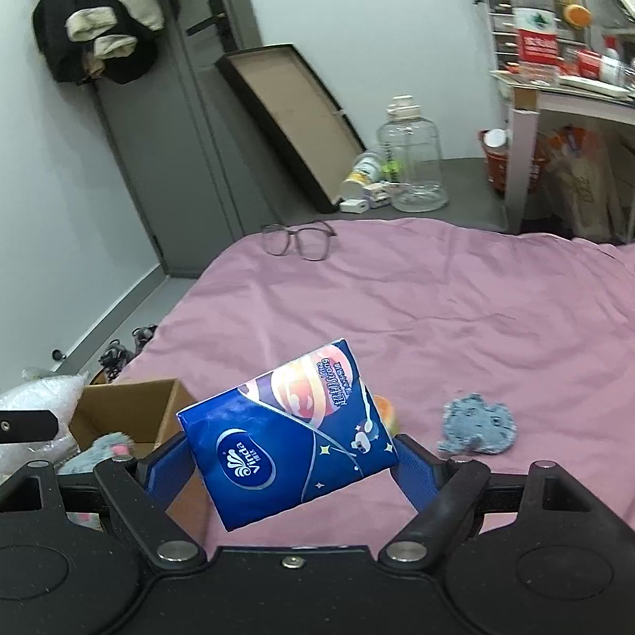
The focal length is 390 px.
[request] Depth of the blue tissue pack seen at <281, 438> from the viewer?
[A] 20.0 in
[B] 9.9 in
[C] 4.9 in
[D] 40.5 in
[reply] [C]
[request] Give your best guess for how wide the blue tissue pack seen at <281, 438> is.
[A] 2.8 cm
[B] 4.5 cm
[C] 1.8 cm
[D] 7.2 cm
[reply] [B]
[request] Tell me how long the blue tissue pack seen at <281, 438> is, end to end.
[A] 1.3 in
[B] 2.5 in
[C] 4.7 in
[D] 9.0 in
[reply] [B]
